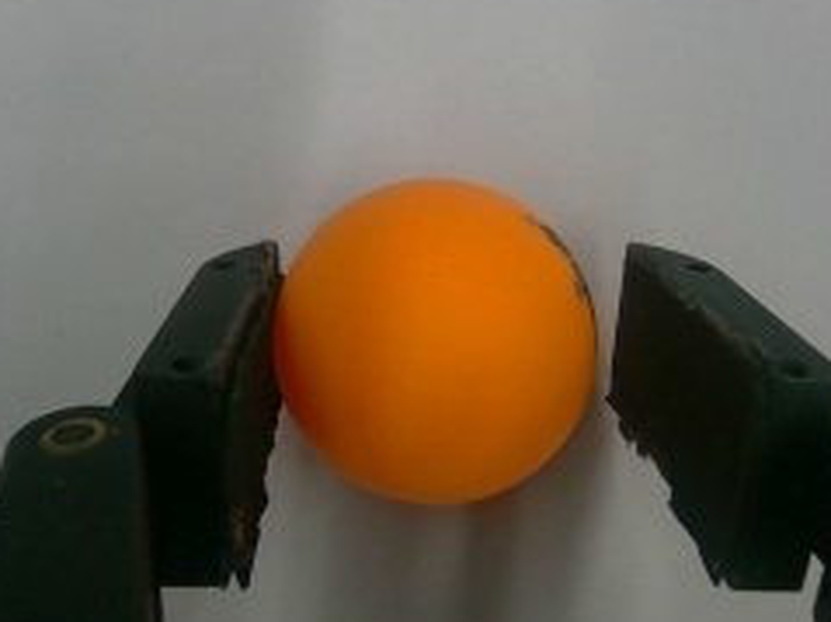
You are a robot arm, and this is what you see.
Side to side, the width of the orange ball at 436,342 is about 34 millimeters.
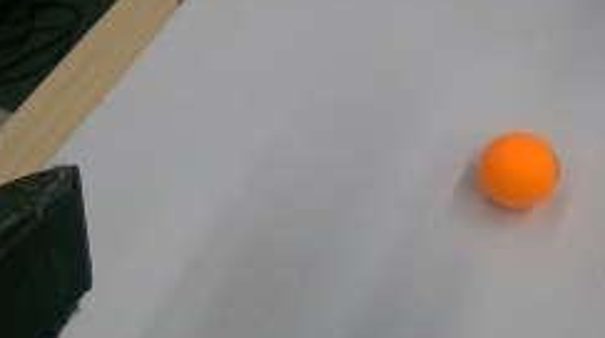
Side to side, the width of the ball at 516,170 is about 42 millimeters.
